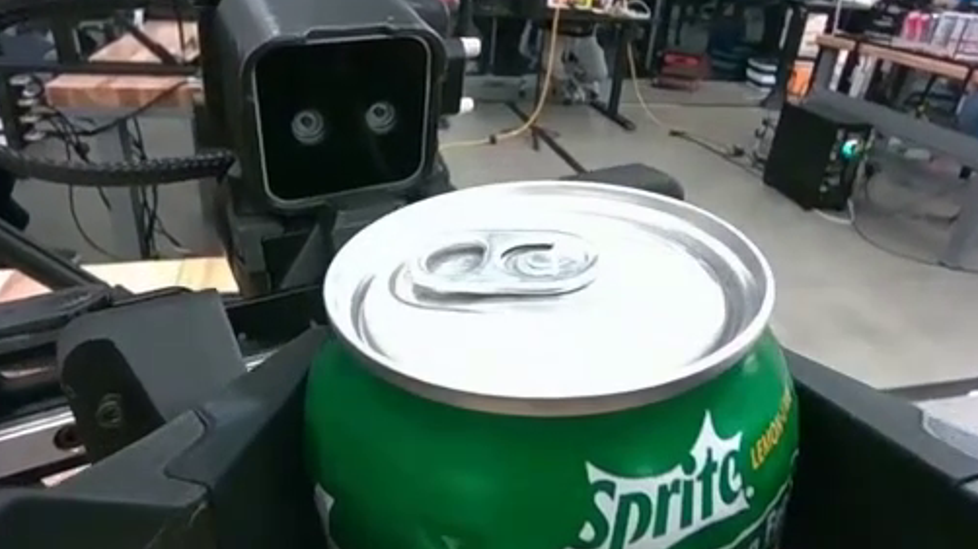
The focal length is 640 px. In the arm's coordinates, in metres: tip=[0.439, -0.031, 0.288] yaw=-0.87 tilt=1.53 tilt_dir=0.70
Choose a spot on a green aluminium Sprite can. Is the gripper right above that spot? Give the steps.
Green aluminium Sprite can: pixel (550, 400)
Going straight down, the gripper lands at: (554, 365)
Error right in the picture ≈ -0.006 m
Error up in the picture ≈ -0.043 m
Picture right, in the arm's axes = (cos(yaw), sin(yaw)) = (cos(-0.87), sin(-0.87)) = (0.645, -0.764)
Picture up, in the arm's axes = (-sin(yaw), cos(yaw)) = (0.764, 0.645)
Move = error right × picture right + error up × picture up = -0.006 × (0.645, -0.764) + (-0.043) × (0.764, 0.645) = (-0.037, -0.023) m
Target = tip + move = (0.439, -0.031) + (-0.037, -0.023) = (0.402, -0.054) m
Length of the move = √((-0.037)² + (-0.023)²) = 0.044 m
Lined up (within 0.02 m)? 0.044 ≥ 0.02, so no
